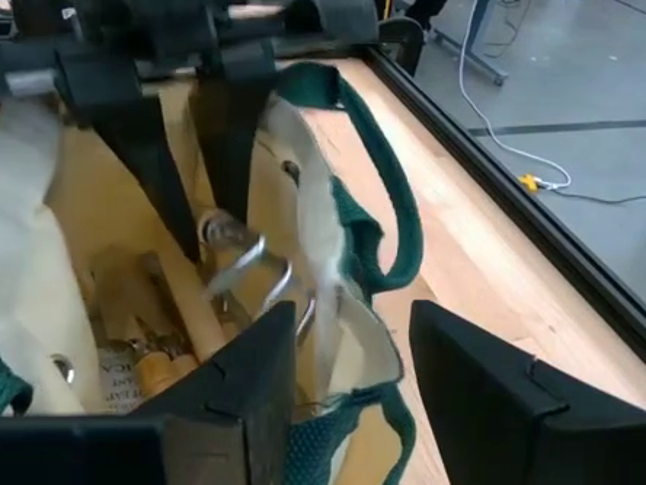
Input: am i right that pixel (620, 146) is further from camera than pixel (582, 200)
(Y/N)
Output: Y.
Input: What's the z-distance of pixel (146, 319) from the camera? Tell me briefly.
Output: Looks like 0.232 metres.
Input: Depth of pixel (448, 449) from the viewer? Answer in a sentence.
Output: It's roughly 0.086 metres from the lens.
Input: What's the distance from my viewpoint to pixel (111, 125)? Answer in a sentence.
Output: Its depth is about 0.162 metres.
